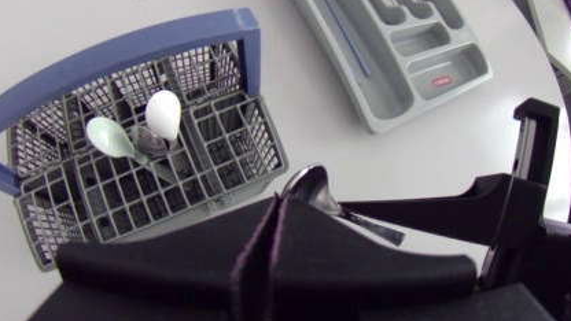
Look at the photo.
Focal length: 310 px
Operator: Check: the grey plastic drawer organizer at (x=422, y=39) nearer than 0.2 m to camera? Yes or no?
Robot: No
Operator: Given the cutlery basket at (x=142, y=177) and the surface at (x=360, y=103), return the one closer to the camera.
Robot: The cutlery basket at (x=142, y=177)
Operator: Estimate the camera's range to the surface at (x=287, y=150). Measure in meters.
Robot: 0.361 m
